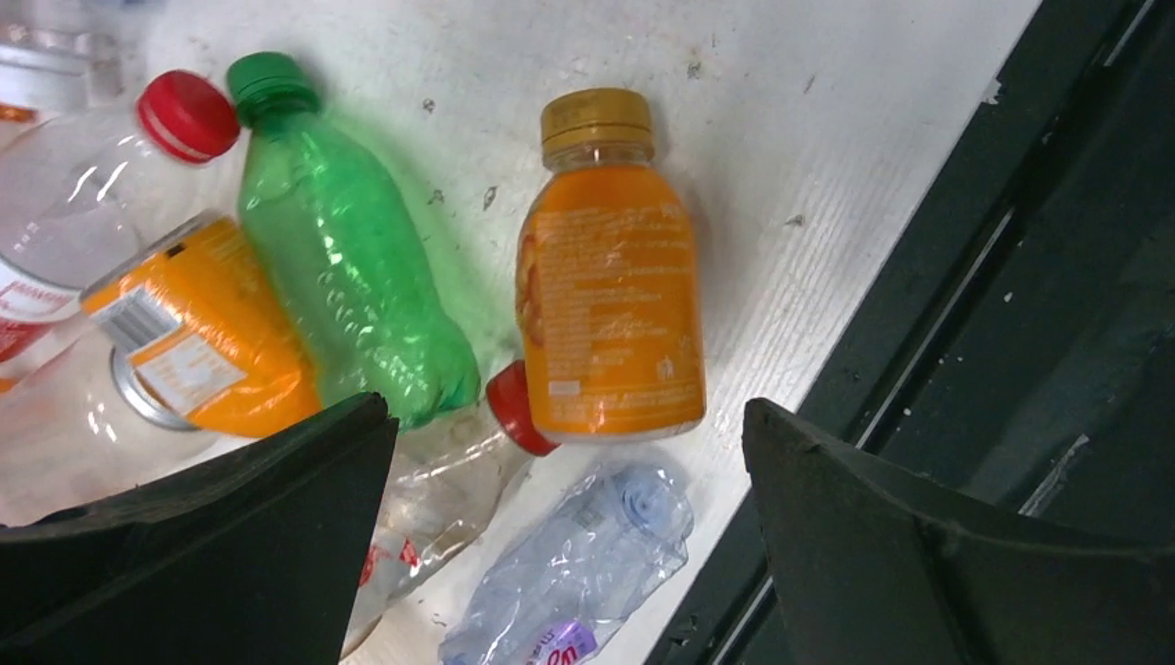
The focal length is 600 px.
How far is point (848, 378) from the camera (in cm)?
24.9
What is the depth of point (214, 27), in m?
0.254
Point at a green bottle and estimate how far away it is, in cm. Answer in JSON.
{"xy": [324, 214], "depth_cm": 21.8}
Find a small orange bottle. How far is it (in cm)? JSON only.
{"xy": [606, 277], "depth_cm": 18.9}
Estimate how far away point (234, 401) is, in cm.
24.1
